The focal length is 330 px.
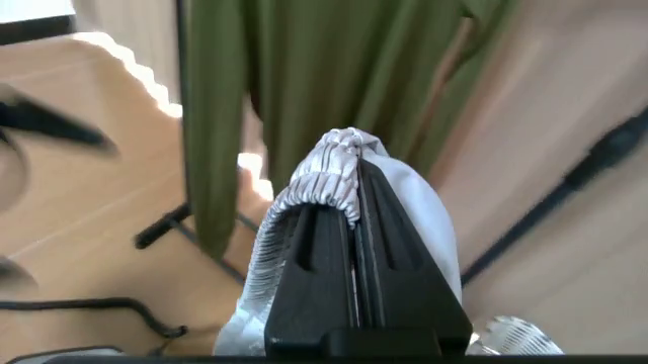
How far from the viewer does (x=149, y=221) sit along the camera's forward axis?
0.910 meters

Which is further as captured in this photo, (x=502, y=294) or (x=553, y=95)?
(x=502, y=294)

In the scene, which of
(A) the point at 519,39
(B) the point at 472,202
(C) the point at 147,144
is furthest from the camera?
(C) the point at 147,144

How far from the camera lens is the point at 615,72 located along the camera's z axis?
462 mm

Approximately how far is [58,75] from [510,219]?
150.2 centimetres

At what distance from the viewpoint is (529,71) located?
1.691ft

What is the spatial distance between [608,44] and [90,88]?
1.411 meters

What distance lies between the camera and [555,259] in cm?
70.0

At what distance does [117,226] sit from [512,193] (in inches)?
38.53

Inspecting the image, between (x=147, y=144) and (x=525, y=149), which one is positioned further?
(x=147, y=144)

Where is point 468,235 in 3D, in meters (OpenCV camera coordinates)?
(0.349, 0.129, 0.784)

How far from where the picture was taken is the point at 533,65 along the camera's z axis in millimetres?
507

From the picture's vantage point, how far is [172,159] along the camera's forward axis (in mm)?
1035

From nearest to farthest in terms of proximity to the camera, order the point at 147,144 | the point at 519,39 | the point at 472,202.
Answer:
the point at 519,39 → the point at 472,202 → the point at 147,144

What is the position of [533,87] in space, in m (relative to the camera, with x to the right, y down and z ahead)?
(0.341, -0.152, 0.527)

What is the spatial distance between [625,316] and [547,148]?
462mm

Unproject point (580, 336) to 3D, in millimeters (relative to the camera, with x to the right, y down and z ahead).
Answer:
(639, 384, 802)

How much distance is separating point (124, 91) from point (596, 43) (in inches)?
51.77

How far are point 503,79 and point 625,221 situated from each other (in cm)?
34.4

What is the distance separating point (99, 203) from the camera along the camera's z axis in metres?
0.914

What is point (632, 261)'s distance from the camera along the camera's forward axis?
24.32 inches

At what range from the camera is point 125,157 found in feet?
3.308
